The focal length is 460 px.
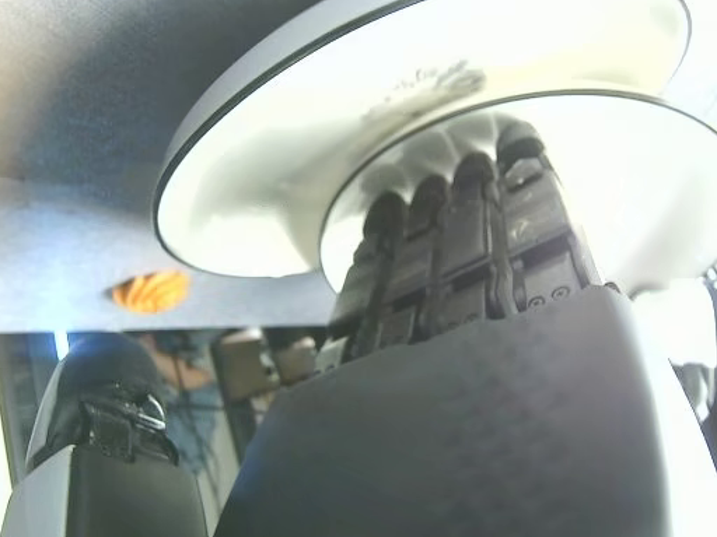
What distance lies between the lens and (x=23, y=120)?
127 mm

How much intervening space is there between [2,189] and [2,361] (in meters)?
0.42

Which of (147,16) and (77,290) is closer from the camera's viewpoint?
(147,16)

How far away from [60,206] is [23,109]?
0.06 meters

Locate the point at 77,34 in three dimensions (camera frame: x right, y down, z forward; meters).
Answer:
(-0.065, -0.055, 0.108)

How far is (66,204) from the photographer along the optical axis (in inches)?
6.81

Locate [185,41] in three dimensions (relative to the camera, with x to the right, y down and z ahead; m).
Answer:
(-0.044, -0.059, 0.119)

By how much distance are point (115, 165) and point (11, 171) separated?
0.097 feet

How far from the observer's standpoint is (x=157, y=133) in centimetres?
15.0

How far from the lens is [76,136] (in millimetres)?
139

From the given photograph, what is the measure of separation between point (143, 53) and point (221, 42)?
2.0 centimetres

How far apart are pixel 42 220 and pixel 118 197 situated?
1.15 inches

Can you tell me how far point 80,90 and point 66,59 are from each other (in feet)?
0.04

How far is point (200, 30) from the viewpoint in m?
0.12

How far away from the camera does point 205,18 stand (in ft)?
0.38

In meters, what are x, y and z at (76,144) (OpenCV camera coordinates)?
(-0.087, -0.038, 0.143)

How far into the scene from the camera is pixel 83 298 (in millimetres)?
267

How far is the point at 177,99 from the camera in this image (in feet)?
0.45

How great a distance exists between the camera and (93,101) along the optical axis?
12.9cm
